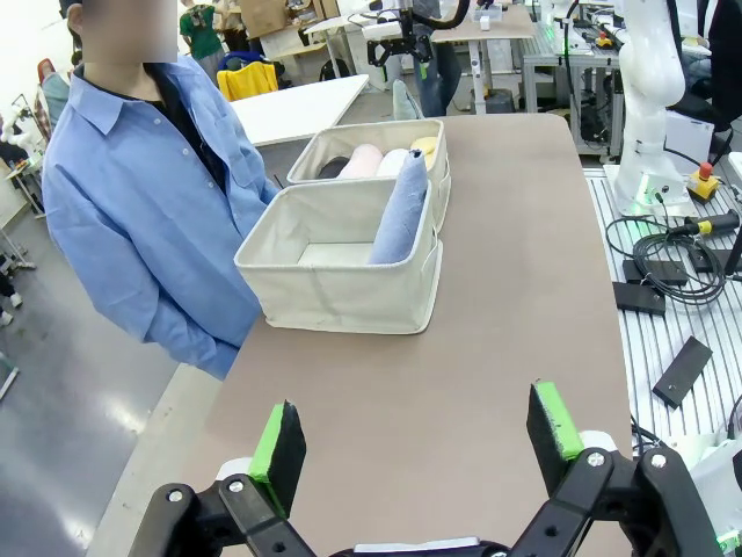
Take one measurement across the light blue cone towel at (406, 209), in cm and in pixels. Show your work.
Actual size: about 5.4 cm
Edges: (387, 204), (421, 214)
Size in pixels = sqrt((421 - 387)^2 + (214 - 204)^2) = 35 px
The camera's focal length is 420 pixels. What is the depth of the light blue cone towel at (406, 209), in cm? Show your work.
Depth = focal length * actual size / size in pixels = 420 * 5.4 / 35 = 64.8 cm
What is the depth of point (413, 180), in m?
0.617
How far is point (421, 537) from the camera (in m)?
0.414
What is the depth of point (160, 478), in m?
1.498
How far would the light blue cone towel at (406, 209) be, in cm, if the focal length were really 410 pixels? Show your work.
Depth = focal length * actual size / size in pixels = 410 * 5.4 / 35 = 63.3 cm
